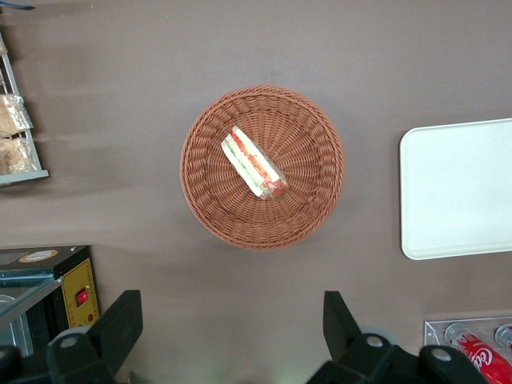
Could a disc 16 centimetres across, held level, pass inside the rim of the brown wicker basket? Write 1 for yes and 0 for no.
1

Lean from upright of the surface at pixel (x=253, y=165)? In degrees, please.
Roughly 51 deg.

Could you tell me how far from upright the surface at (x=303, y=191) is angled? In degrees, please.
Roughly 83 deg.

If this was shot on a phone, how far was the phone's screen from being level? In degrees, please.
Roughly 10 deg.

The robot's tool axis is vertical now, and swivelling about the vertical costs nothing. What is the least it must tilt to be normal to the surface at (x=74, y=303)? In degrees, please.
Roughly 89 deg.

